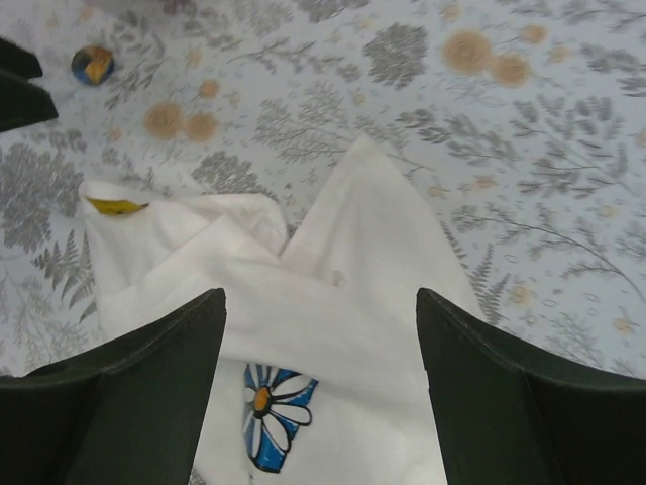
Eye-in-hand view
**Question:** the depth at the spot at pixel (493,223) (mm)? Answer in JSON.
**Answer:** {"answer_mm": 327}

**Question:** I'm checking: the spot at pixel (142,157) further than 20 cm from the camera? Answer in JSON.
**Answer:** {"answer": true}

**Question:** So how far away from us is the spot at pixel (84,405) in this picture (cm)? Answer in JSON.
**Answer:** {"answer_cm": 6.2}

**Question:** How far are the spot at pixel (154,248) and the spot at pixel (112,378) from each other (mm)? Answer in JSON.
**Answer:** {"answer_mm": 235}

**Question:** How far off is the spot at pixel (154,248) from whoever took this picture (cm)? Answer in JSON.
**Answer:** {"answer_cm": 28.8}

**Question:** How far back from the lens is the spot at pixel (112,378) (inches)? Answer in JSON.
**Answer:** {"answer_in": 2.8}

